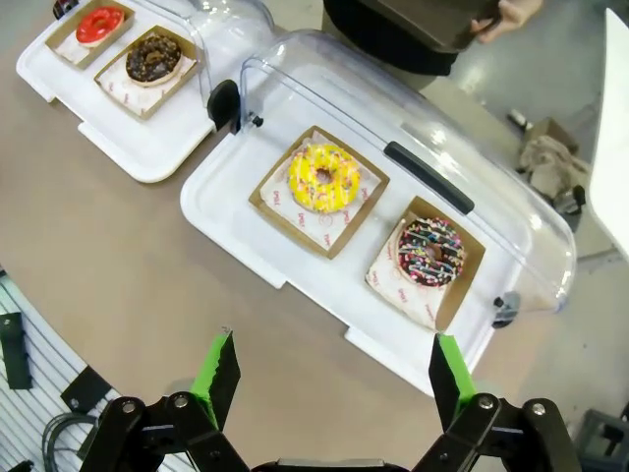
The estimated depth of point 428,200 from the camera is 49 cm.
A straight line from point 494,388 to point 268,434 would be 34 cm long.
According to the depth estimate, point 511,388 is 47 cm from the camera.
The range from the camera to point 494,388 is 46 cm.
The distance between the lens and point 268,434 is 41 cm.
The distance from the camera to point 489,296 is 47 cm.
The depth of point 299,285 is 43 cm.
